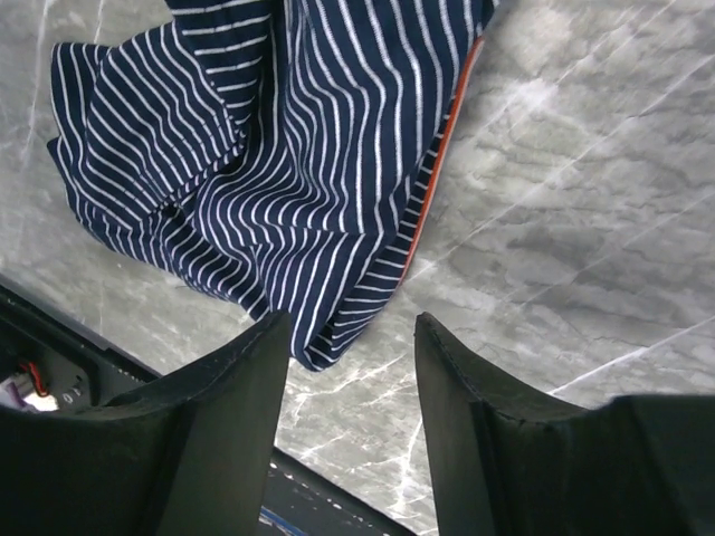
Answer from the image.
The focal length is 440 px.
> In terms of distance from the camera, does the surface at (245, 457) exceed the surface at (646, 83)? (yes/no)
No.
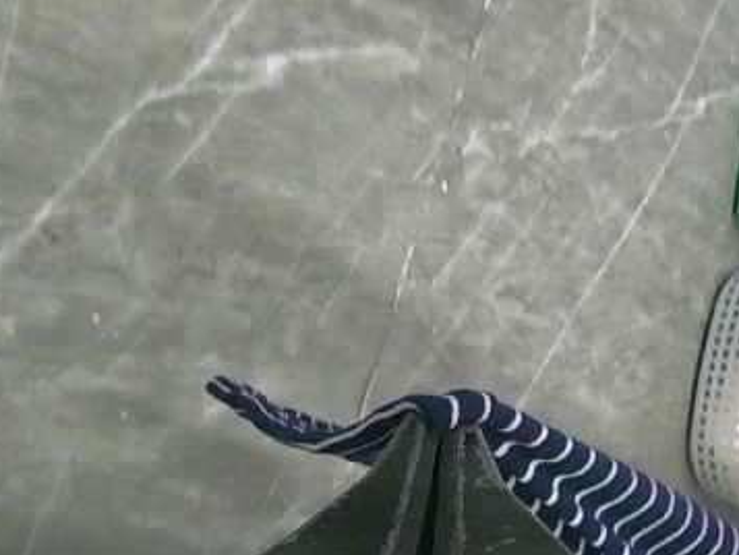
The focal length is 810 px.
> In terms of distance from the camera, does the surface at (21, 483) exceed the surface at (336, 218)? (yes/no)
No.
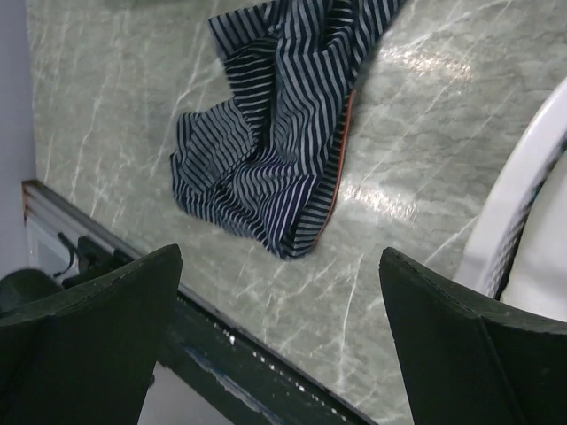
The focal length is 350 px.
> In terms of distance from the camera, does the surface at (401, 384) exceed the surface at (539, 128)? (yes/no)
Yes.
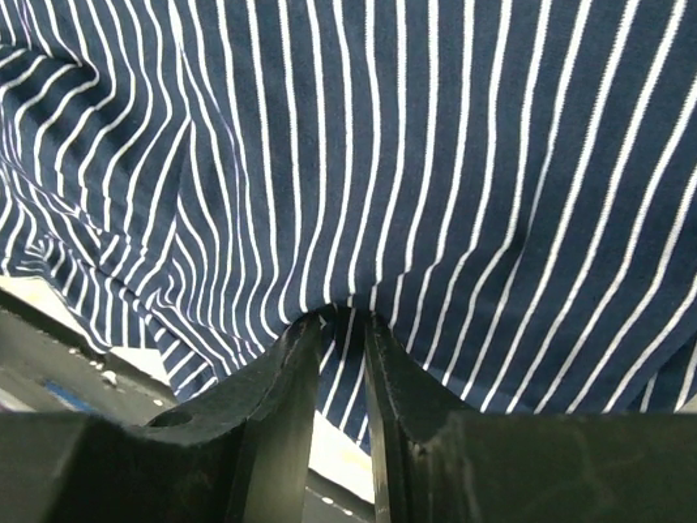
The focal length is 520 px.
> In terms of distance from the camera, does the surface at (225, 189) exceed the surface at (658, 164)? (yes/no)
Yes.
